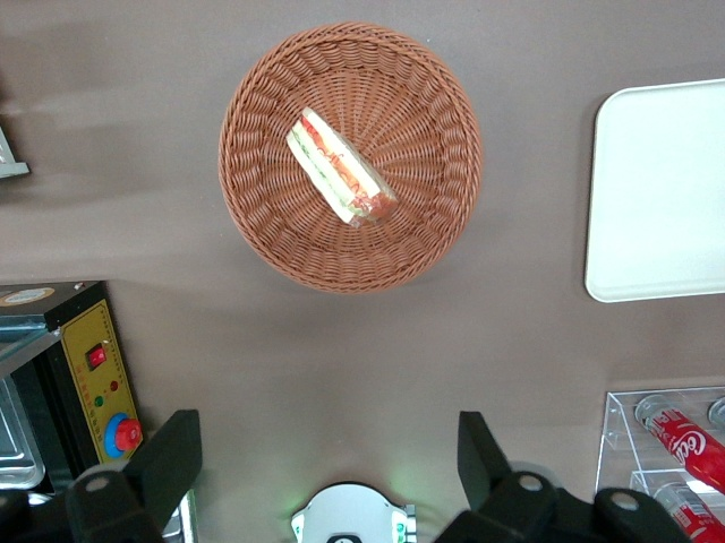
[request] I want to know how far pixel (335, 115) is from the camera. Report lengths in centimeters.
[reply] That's 51 cm.
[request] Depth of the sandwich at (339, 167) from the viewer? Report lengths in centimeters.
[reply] 45 cm from the camera.
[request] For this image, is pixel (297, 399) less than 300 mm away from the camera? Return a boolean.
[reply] false
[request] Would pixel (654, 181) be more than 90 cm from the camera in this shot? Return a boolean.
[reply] false
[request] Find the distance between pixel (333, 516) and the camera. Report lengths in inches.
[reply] 25 in from the camera.
